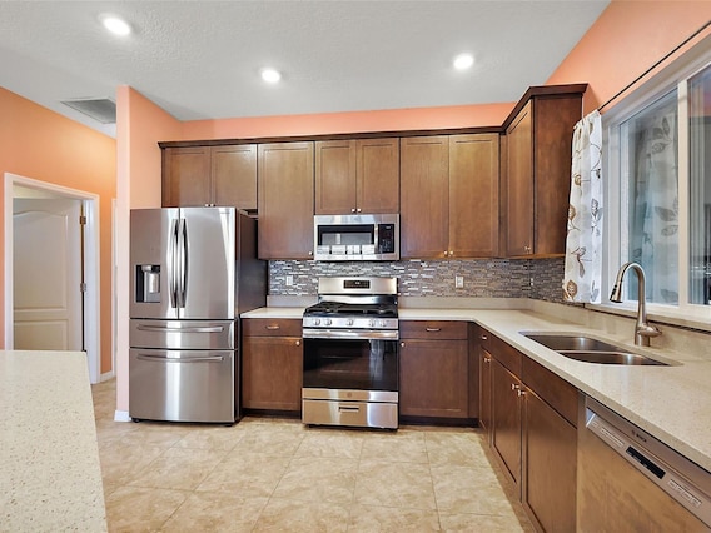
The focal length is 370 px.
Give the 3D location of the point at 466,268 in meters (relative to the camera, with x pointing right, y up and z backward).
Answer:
(1.01, -0.02, -3.39)

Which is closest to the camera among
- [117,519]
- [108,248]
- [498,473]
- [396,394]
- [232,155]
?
[117,519]

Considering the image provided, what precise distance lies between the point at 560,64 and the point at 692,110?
1.29 metres

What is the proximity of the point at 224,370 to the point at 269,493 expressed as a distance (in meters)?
1.10

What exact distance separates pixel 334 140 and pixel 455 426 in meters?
2.57

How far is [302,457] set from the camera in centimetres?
244

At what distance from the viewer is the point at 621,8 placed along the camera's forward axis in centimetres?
199

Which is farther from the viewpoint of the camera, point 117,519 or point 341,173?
point 341,173

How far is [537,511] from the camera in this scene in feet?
5.23

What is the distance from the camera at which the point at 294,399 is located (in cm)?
299

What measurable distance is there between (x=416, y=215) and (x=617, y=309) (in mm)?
1607

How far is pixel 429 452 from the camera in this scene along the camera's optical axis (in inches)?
98.7

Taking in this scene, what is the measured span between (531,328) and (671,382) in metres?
1.06

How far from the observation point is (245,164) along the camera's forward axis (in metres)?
3.34

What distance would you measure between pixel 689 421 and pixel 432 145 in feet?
8.78

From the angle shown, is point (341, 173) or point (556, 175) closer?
point (556, 175)

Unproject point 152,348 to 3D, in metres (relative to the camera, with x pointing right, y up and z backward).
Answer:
(-1.63, -0.65, -2.91)

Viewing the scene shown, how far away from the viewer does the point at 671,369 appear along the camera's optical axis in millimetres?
1338

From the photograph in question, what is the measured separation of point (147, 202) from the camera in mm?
3202

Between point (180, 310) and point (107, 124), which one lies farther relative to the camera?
point (107, 124)

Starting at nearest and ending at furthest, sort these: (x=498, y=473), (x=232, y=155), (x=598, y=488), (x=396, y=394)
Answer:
(x=598, y=488) < (x=498, y=473) < (x=396, y=394) < (x=232, y=155)

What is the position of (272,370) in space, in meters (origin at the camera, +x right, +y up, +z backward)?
(-0.69, -0.86, -3.02)

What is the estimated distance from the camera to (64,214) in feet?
12.3
